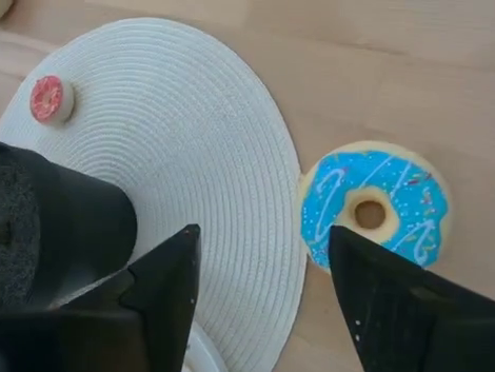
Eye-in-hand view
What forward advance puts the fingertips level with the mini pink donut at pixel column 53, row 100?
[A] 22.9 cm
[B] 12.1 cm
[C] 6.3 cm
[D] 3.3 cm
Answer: [A]
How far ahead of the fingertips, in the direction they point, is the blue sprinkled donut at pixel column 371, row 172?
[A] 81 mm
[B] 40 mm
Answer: [A]
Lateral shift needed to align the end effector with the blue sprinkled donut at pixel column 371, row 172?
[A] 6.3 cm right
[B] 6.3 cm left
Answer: [A]
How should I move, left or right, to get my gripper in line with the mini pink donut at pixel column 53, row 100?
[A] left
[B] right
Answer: [A]
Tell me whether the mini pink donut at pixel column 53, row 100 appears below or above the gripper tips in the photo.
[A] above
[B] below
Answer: [A]
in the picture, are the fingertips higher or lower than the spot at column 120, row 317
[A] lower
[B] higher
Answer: [B]
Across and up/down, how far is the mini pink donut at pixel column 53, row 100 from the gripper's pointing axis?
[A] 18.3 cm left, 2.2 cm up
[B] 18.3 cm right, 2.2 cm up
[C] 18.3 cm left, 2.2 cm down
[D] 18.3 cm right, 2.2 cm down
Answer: [A]
